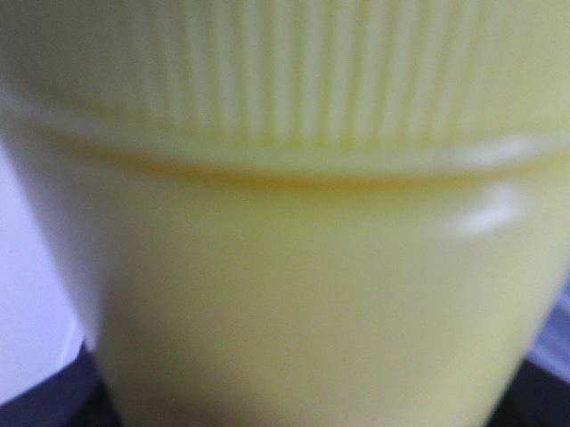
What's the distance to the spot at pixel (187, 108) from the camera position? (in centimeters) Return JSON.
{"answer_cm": 16.0}

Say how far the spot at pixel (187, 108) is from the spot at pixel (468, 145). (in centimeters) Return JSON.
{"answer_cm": 12.2}

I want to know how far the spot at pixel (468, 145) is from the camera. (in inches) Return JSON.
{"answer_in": 7.7}

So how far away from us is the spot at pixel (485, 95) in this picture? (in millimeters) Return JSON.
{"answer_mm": 162}

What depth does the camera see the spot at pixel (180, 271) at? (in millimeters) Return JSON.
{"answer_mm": 98}

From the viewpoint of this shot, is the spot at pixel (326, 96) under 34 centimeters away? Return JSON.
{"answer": true}

